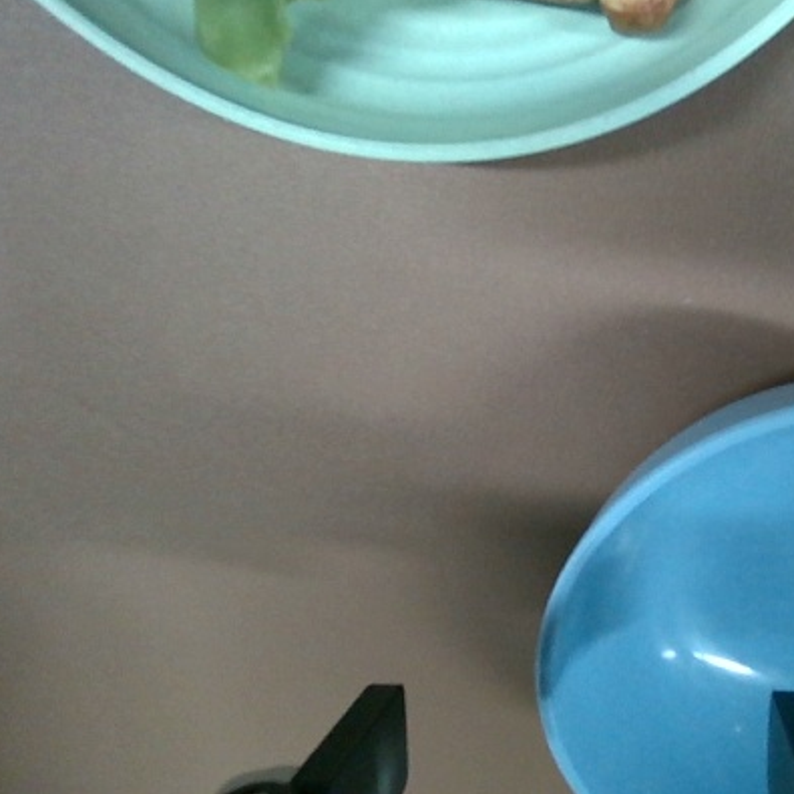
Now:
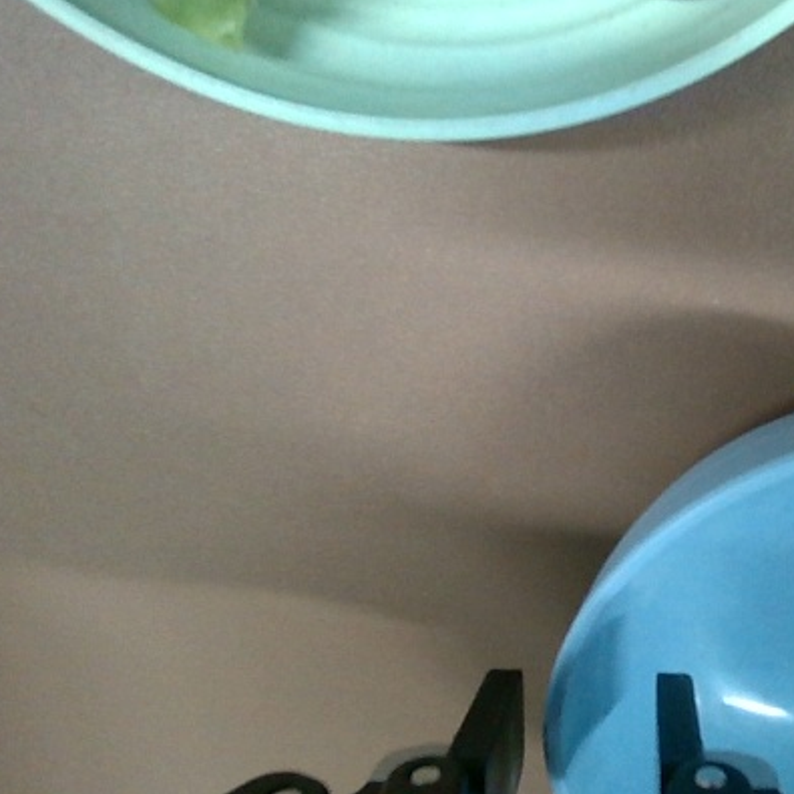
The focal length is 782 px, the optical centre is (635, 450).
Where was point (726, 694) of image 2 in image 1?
[704, 657]
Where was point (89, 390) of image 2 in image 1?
[132, 385]
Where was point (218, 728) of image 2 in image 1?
[243, 696]
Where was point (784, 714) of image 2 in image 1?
[755, 674]
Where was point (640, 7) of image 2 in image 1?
[614, 46]
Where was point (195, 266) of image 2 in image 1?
[229, 273]
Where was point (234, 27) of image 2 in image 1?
[271, 69]
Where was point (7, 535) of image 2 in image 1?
[56, 517]
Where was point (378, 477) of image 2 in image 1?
[390, 461]
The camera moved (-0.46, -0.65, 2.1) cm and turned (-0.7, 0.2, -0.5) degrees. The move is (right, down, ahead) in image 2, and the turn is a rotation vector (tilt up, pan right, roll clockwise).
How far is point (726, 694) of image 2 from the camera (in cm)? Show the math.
Same point in image 1: (704, 657)
Lens distortion: small
Without the rotation = (704, 657) rotated by (0.7, -0.2, 0.5) degrees = (699, 647)
Shift in y = 647 - 694 = -47 px
Pixels from centre = 647 - 450 = 197 px
Depth = (focal length * move down - pixels from centre * move ahead) / shift = (782 * (-0.65) - 197 * 2.1) / (-47) = (-508.3 - 413.7) / (-47) = -922 / (-47) = 19.6 cm
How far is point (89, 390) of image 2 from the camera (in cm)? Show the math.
Same point in image 1: (132, 385)
Lens distortion: small
Without the rotation = (132, 385) rotated by (0.7, -0.2, 0.5) degrees = (128, 371)
Shift in x = 128 - 89 = 39 px
Pixels from centre = 128 - 635 = -507 px
Depth = (focal length * move right - pixels from centre * move ahead) / shift = (782 * (-0.46) - (-507) * 2.1) / 39 = (-359.72 - (-1064.7)) / 39 = 704.98 / 39 = 18.1 cm
